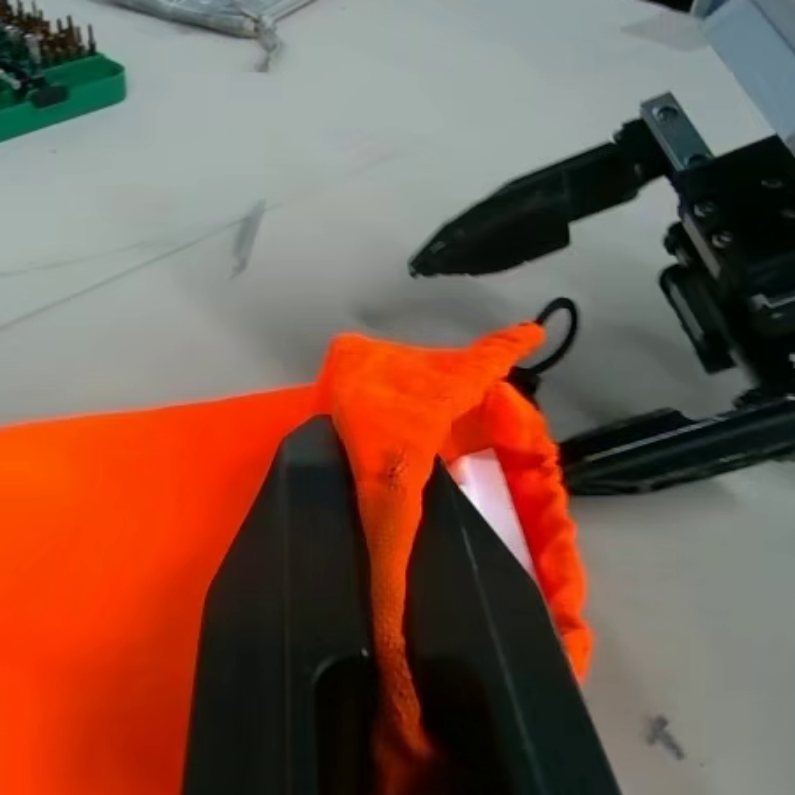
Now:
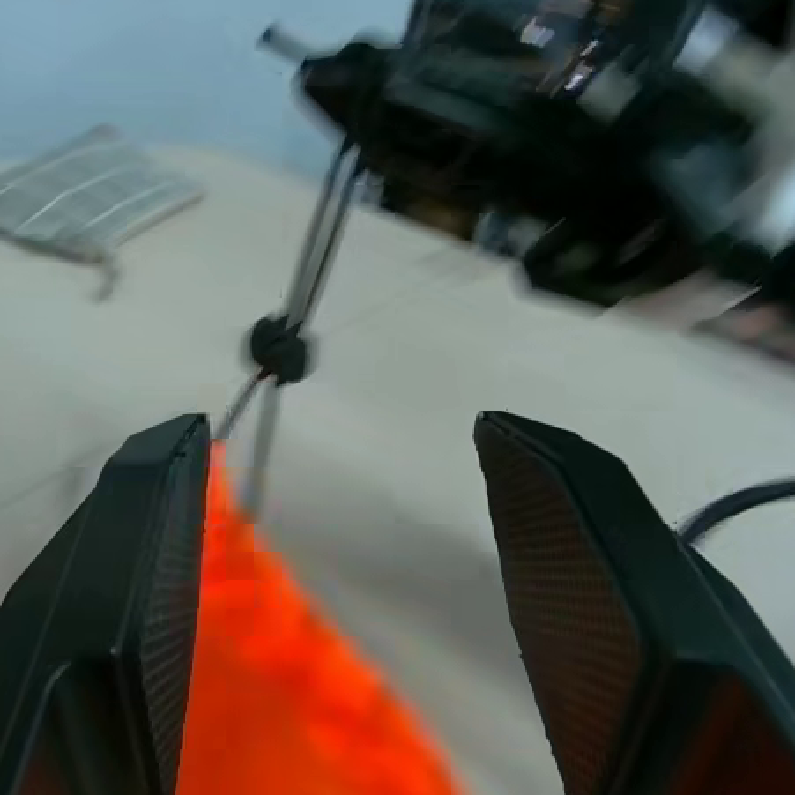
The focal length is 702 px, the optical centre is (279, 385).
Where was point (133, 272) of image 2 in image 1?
[294, 46]
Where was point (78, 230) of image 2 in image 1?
[236, 0]
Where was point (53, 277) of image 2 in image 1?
[211, 51]
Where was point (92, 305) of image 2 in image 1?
[253, 79]
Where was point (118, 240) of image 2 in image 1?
[277, 14]
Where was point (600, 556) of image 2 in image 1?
on the gripper
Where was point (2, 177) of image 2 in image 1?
out of view
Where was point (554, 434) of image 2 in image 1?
on the gripper
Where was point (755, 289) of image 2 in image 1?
out of view
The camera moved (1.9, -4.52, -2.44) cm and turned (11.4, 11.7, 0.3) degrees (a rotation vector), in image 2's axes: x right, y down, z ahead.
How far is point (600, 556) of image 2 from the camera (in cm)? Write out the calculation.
In image 1: it moves with the camera, so can't triangulate
Estimated depth ≈ 6.5 cm
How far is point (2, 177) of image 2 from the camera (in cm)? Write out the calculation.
In image 1: out of view, so can't triangulate
Estimated depth ≈ 52.3 cm
